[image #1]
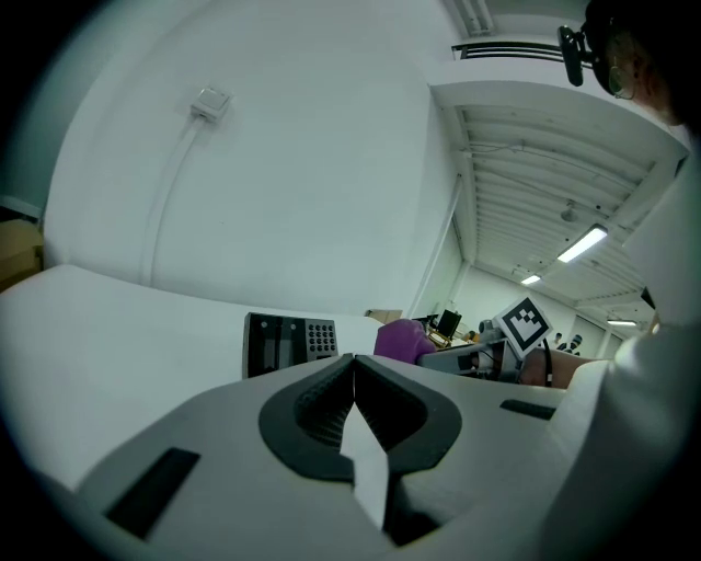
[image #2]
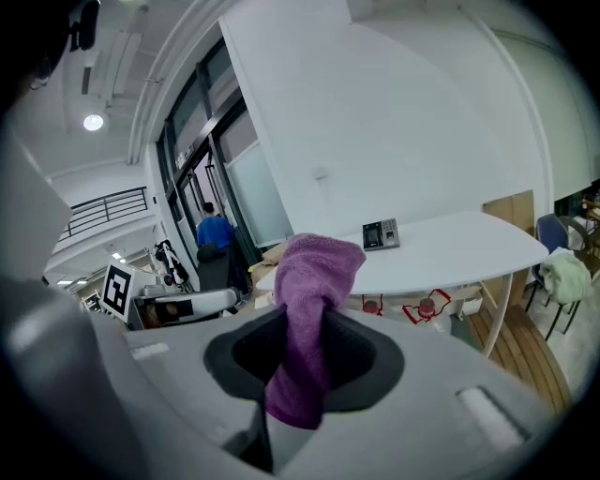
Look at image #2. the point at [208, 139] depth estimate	1681 millimetres
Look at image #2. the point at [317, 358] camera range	88 millimetres
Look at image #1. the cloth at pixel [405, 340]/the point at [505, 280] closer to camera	The cloth at pixel [405, 340]
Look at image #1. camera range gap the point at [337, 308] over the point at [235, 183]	519 millimetres
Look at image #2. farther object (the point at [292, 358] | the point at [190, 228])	The point at [190, 228]
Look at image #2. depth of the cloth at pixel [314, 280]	103 millimetres
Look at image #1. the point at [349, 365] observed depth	96 millimetres
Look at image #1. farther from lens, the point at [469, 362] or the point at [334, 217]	The point at [334, 217]
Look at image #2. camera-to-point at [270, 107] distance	952 millimetres
